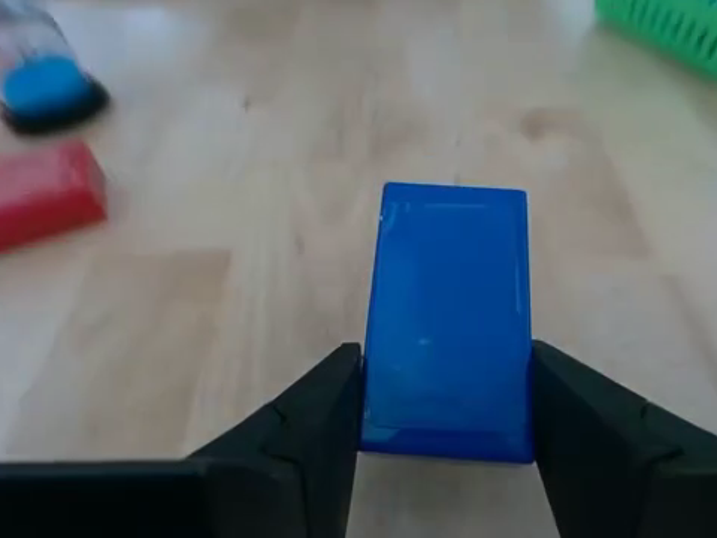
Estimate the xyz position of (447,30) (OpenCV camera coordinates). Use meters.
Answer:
(0.050, -0.133, 0.267)

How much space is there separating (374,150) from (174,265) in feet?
0.29

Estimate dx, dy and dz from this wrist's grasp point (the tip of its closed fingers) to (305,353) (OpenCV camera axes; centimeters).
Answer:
(-3.3, 0.4, 3.2)

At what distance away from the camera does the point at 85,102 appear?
0.23 meters

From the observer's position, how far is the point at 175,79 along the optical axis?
10.09 inches

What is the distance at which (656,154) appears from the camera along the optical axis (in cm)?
18.2

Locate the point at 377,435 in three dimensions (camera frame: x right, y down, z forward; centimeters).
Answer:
(0.4, 3.1, 8.9)

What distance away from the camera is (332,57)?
0.842 feet

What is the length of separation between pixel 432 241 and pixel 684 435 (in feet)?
0.19

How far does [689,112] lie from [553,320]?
0.13 metres

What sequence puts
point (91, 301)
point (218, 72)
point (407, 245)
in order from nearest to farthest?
point (407, 245) < point (91, 301) < point (218, 72)

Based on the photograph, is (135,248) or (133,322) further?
(135,248)

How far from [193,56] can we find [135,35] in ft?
0.17

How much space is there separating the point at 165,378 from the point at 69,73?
16.3 cm

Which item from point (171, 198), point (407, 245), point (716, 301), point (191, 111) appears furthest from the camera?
point (191, 111)

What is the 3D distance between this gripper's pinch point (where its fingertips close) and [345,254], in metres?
0.06

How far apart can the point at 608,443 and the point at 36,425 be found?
14.1cm

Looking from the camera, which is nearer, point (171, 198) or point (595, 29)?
point (171, 198)

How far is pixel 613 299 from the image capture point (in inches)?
5.52

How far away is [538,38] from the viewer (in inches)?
9.94

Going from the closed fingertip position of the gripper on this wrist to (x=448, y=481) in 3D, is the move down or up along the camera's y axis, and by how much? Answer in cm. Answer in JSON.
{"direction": "down", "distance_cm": 3.0}

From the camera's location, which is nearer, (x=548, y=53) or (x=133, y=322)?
(x=133, y=322)

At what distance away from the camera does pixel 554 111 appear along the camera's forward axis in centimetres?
20.7

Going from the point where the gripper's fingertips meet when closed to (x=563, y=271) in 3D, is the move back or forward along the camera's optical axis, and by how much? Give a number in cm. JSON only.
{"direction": "forward", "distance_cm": 4.1}

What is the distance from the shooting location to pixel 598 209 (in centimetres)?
16.5

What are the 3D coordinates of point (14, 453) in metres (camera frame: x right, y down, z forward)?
(-0.089, 0.048, 0.130)

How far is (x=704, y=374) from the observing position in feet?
0.40
